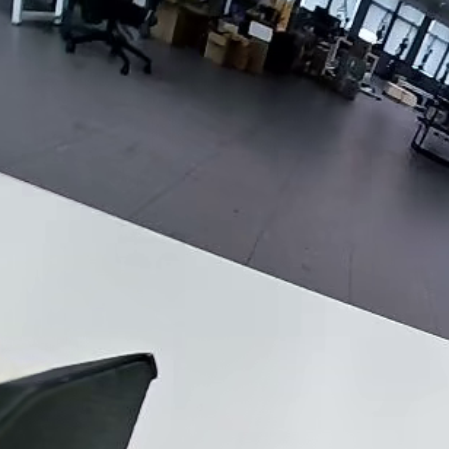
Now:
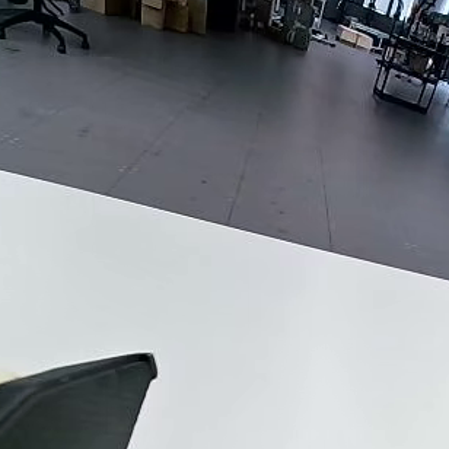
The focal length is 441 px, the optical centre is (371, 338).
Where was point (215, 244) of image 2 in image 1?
[227, 281]
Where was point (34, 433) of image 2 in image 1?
on the gripper
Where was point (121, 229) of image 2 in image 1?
[136, 256]
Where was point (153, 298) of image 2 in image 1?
[153, 331]
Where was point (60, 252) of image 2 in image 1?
[69, 274]
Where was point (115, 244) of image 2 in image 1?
[127, 271]
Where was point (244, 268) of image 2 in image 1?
[252, 310]
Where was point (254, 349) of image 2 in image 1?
[246, 398]
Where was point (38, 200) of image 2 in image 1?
[60, 218]
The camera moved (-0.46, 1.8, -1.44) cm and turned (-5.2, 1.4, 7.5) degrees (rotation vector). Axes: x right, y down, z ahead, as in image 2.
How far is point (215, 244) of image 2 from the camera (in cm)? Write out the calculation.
In image 1: (227, 281)
Lens distortion: small
With the camera's turn undone = (227, 281) rotated by (5.2, -1.4, -7.5) degrees = (204, 260)
Parallax in y = 260 - 244 = 16 px
Pixels from centre = 260 - 338 = -78 px
Depth = (focal length * move down - pixels from centre * move ahead) / parallax = (441 * 1.8 - (-78) * (-1.44)) / 16 = (793.8 - 112.32) / 16 = 681.48 / 16 = 42.6 cm
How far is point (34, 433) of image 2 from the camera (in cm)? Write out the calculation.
In image 1: it moves with the camera, so can't triangulate
Depth by eye ≈ 6.2 cm
